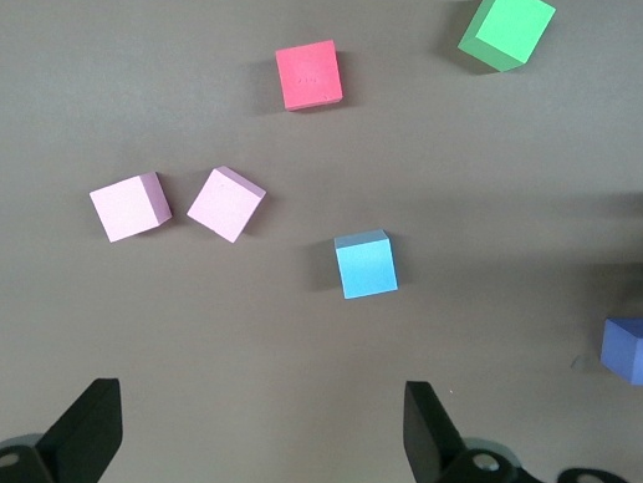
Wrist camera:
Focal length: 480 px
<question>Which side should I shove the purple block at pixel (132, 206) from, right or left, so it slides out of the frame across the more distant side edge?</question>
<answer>left</answer>
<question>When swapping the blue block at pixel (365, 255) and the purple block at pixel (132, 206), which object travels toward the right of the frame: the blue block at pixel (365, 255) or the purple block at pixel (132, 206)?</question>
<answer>the purple block</answer>
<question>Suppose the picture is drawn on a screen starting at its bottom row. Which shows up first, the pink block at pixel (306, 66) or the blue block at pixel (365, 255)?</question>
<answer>the blue block</answer>
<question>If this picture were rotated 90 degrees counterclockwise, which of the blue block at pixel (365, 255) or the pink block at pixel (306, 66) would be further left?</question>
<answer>the pink block</answer>
